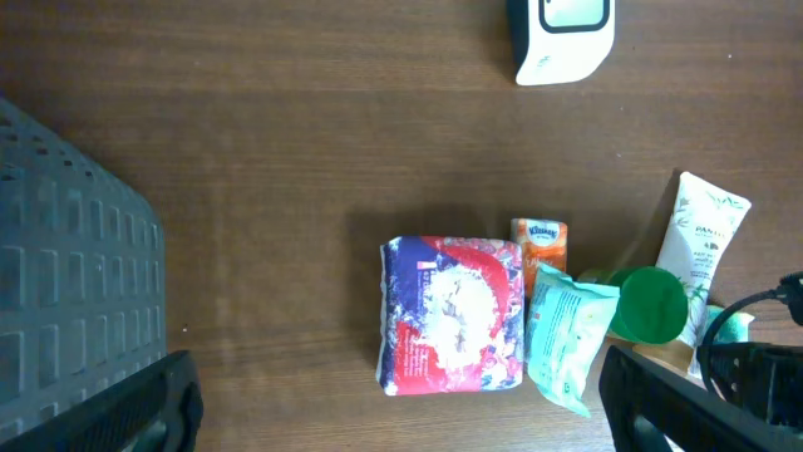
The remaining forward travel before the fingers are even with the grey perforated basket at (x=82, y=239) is 14.5 cm.
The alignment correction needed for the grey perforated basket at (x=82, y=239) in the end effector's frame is 19.4 cm to the left and 4.2 cm down.
